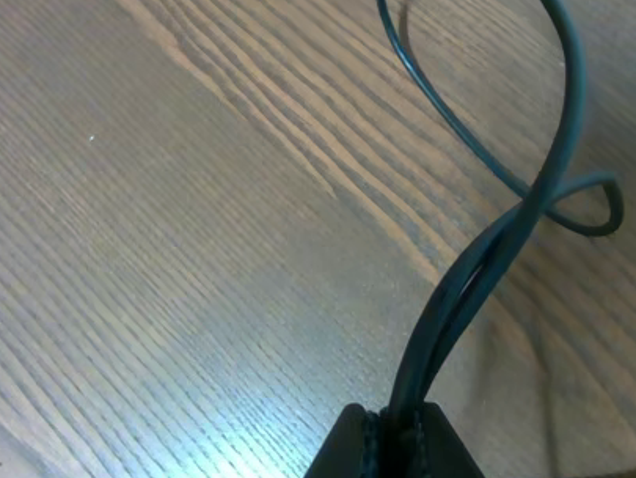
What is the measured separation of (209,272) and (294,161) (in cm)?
7.1

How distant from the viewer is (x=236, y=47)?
0.292 m

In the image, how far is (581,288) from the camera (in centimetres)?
23.1

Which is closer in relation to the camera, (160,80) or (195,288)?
(195,288)

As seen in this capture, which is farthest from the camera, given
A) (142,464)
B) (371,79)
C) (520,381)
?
(371,79)

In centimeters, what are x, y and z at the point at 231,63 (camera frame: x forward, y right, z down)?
(29.1, -4.6, -9.5)

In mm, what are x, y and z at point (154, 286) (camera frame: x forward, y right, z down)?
(268, -80, 24)

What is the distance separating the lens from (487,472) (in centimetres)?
22.0

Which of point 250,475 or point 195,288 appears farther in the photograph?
point 195,288

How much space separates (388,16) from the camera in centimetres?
28.1

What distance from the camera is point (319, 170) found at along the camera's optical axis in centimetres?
26.7

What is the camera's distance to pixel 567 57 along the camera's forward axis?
258mm

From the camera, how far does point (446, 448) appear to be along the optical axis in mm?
72

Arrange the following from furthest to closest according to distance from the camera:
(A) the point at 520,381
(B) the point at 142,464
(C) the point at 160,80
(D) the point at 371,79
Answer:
1. (C) the point at 160,80
2. (D) the point at 371,79
3. (B) the point at 142,464
4. (A) the point at 520,381

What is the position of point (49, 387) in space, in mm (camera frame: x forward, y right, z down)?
(266, -130, 73)

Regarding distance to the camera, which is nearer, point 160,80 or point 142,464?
point 142,464

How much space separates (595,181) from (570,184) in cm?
1.3

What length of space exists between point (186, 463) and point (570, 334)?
7.54 inches

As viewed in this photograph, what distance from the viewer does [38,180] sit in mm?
293

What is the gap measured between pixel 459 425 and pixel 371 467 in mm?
174

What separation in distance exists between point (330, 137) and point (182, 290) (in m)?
0.108

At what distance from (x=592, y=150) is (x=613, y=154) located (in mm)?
11

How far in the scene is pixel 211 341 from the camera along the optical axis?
0.256 meters
